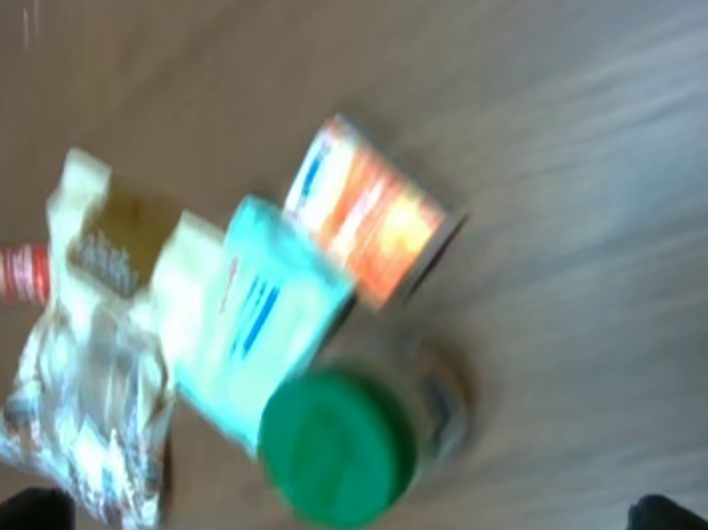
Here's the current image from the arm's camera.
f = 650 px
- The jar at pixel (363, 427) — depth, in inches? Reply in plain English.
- The jar at pixel (363, 427) sits about 9.9 in away.
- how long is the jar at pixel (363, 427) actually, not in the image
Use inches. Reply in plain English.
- I'd guess 4.2 in.
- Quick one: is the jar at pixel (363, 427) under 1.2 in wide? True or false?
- False.
